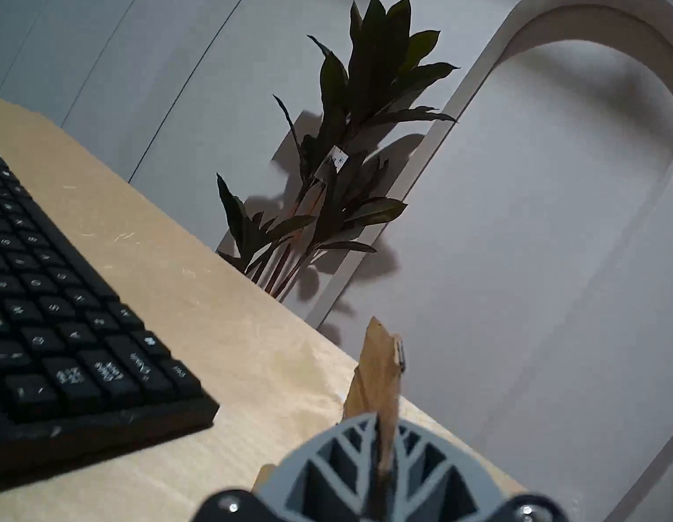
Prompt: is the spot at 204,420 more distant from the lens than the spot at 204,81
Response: no

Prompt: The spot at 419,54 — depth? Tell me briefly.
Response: That's 1.34 m.

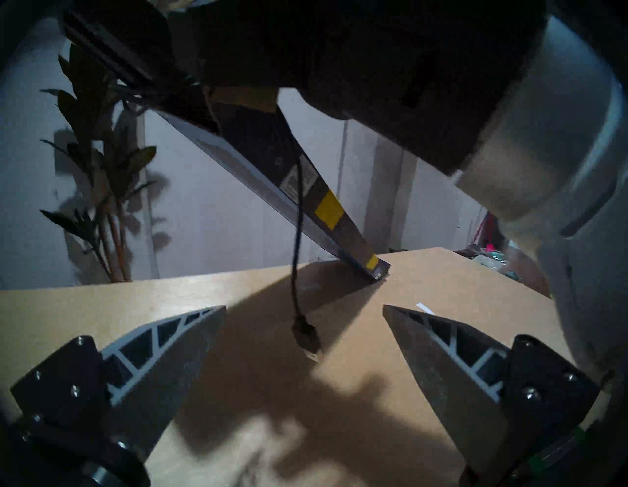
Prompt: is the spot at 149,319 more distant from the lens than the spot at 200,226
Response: no

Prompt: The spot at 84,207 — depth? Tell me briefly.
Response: That's 1.15 m.

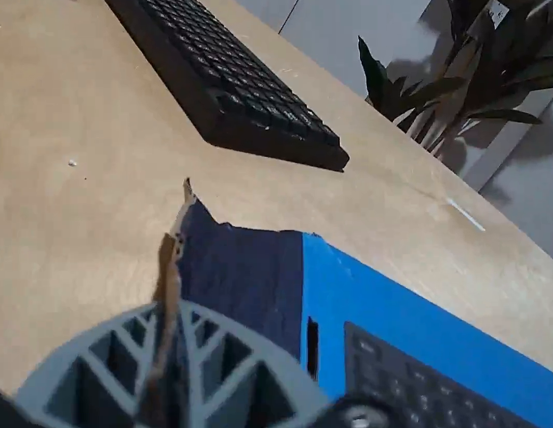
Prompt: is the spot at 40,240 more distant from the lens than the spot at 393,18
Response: no

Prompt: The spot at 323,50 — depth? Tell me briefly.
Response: That's 2.41 m.

